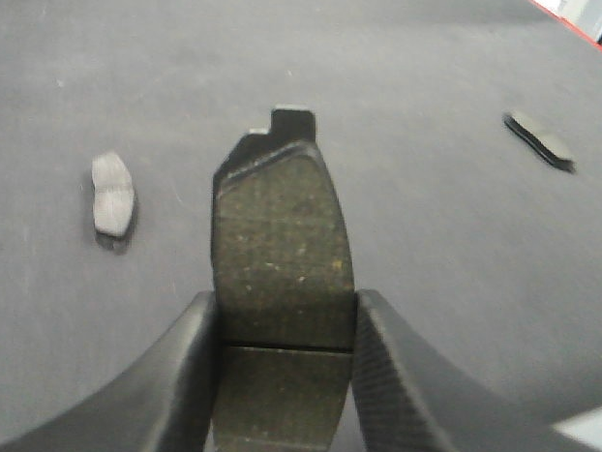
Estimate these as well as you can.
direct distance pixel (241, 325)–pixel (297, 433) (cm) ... 3.4
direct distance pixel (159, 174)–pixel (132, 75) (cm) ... 18.0
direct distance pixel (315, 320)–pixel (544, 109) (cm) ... 67.6
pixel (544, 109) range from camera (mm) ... 678
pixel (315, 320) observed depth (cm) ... 12.3
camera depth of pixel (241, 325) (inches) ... 4.8
